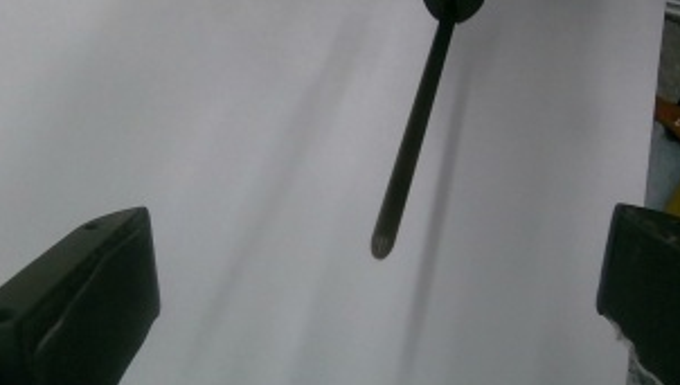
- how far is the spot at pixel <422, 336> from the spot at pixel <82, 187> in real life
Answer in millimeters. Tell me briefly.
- Somewhere around 164 mm.
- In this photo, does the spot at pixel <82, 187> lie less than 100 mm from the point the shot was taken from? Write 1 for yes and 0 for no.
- 0
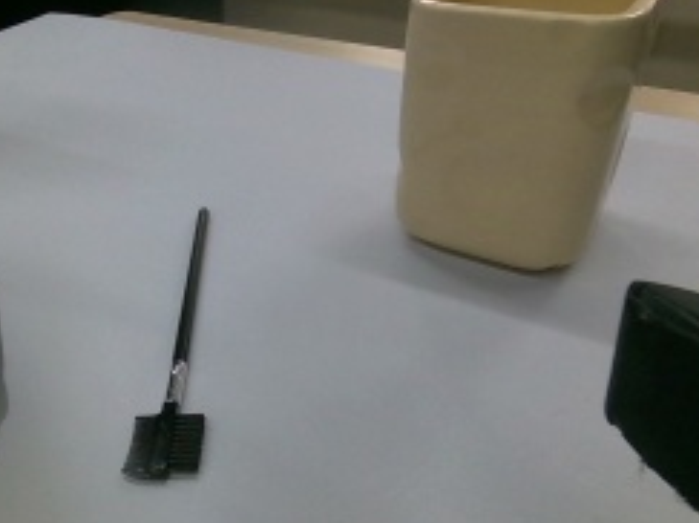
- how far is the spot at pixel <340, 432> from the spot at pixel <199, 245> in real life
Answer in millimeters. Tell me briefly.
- Somewhere around 125 mm.
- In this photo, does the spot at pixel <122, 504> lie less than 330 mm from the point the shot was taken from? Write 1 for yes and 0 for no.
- 1
